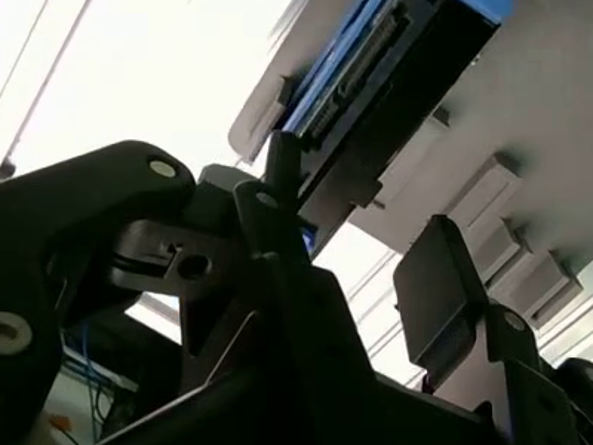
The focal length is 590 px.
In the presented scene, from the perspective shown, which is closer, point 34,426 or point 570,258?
point 34,426

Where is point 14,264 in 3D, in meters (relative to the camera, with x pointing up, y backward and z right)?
(-0.005, -0.076, -0.036)

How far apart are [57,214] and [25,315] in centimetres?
2.2

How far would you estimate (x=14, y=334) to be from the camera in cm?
6.8

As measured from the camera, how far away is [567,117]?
0.286 metres

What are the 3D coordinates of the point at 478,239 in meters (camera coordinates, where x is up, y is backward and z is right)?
(-0.009, -0.316, 0.099)

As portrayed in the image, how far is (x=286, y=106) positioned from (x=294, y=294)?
208 mm

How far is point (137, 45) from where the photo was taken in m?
0.291

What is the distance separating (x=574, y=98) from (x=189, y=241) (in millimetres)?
243

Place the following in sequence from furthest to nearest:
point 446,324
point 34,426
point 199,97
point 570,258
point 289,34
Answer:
point 570,258 → point 199,97 → point 289,34 → point 446,324 → point 34,426

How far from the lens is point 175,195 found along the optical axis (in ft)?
0.345

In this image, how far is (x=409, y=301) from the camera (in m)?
0.141

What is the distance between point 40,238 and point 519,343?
0.286ft

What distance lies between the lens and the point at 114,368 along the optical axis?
122.5cm

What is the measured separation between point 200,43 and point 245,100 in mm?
34

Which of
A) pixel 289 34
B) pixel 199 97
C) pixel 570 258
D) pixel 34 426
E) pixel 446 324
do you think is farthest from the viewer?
pixel 570 258

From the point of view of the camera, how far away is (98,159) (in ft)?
0.338

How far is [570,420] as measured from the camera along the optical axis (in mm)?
91

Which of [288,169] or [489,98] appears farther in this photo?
[489,98]

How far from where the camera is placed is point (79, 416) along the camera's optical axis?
133.9 centimetres

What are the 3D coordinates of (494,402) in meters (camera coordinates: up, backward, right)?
(-0.030, -0.095, 0.033)

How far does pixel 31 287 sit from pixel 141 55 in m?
0.241
